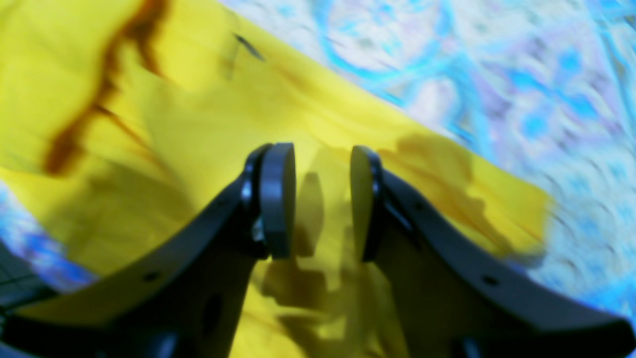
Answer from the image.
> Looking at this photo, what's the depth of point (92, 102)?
approx. 192 millimetres
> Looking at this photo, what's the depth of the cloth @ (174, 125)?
approx. 190 millimetres
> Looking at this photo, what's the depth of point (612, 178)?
approx. 167 millimetres
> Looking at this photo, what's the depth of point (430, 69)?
approx. 180 millimetres
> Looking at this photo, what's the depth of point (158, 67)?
approx. 195 millimetres
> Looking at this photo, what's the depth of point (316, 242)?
approx. 177 millimetres
